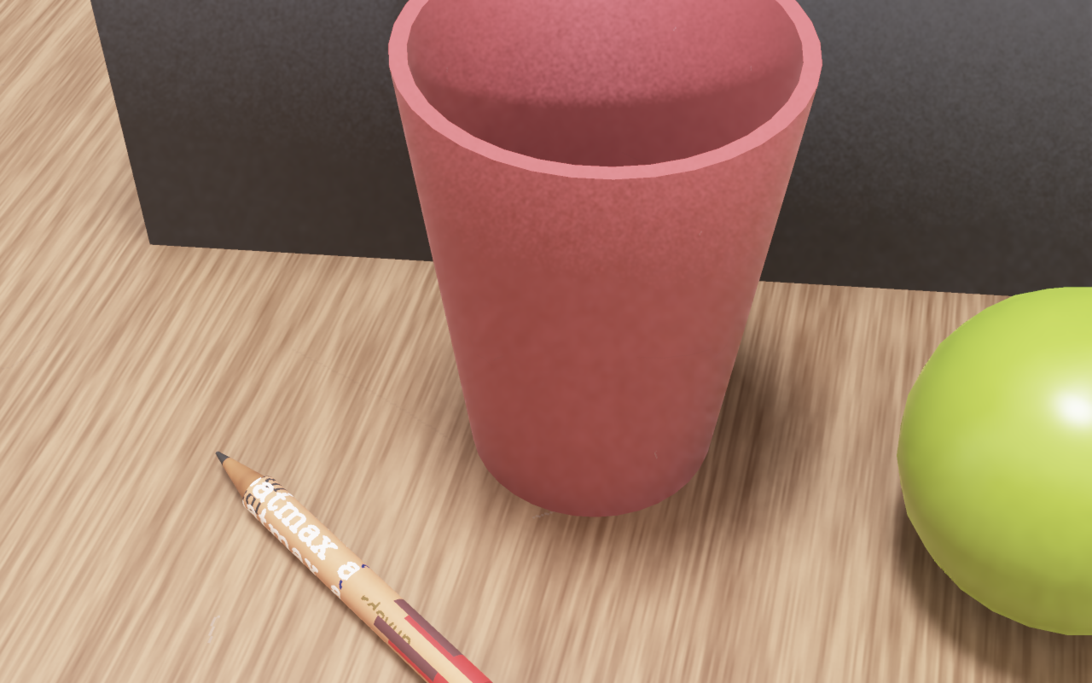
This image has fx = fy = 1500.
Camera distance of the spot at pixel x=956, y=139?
31.0 cm.

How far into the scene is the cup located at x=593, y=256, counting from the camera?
23.5 cm.

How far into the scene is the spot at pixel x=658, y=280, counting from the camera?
24.1 cm.

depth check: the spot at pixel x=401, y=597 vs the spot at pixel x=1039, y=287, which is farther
The spot at pixel x=1039, y=287.

